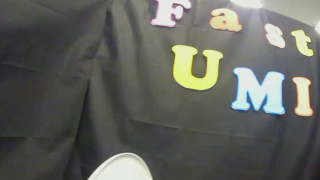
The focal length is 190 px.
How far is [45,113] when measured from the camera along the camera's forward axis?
82.7 centimetres

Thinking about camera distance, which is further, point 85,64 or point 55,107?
point 85,64

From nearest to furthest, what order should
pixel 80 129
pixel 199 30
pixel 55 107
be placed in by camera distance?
1. pixel 55 107
2. pixel 80 129
3. pixel 199 30

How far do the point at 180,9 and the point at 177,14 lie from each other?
0.07m

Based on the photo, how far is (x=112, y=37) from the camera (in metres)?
1.22

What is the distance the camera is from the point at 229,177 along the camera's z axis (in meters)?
0.96

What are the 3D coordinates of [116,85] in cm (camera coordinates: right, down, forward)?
(-26.3, -3.3, 113.2)

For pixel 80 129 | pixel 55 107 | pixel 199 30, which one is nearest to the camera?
pixel 55 107

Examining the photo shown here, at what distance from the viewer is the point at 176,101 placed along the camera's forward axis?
1.14 meters

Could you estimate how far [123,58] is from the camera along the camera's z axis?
1.17 meters

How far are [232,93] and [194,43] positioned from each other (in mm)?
454

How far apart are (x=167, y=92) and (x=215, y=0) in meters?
1.00

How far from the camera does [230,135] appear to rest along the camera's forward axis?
1.05 metres

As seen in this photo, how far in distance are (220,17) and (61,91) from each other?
1.26 m

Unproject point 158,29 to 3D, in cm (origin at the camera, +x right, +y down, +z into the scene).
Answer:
(0.4, -49.3, 129.0)

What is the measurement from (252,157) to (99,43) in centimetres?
129.2

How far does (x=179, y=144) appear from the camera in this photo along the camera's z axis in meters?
1.05

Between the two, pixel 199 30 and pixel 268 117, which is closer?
pixel 268 117

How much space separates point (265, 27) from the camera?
1.26 meters

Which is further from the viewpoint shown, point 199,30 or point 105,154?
point 199,30

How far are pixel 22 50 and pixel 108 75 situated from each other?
558 millimetres

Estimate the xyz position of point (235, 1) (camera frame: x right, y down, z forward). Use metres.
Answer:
(0.674, -0.874, 1.363)

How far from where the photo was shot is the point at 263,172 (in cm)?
94.5
